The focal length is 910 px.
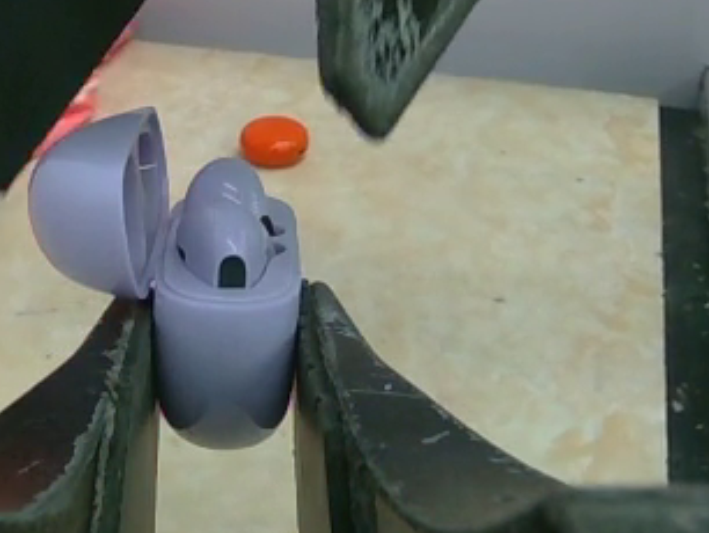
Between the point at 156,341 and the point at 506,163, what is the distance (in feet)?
1.767

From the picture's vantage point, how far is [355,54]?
103mm

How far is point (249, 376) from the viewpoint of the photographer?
0.119 metres

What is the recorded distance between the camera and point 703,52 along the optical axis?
29.44 inches

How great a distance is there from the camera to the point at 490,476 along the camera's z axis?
0.081 meters

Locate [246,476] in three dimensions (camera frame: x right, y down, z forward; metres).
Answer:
(-0.050, 0.094, 0.416)

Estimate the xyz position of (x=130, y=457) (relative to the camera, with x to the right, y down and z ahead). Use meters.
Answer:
(-0.024, 0.020, 0.095)

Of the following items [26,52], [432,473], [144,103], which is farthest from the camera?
[144,103]

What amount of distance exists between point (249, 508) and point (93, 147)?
30.7cm

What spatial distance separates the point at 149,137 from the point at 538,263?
1.444 ft

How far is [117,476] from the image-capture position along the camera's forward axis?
0.084m

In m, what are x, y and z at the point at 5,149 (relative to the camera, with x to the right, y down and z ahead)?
(-0.064, -0.021, 0.159)

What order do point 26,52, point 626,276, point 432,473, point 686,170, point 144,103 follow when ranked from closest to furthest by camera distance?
point 432,473 < point 26,52 < point 626,276 < point 686,170 < point 144,103

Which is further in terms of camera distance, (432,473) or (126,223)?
(126,223)

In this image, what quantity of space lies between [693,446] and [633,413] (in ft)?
0.094

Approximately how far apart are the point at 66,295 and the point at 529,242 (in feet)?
0.914

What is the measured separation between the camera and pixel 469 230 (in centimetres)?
57.6

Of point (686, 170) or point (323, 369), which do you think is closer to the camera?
point (323, 369)

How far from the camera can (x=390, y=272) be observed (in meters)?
0.540

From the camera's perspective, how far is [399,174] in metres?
0.627

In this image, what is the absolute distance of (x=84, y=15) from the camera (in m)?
0.175

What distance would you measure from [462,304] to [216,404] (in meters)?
0.406

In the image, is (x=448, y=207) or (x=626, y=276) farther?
(x=448, y=207)
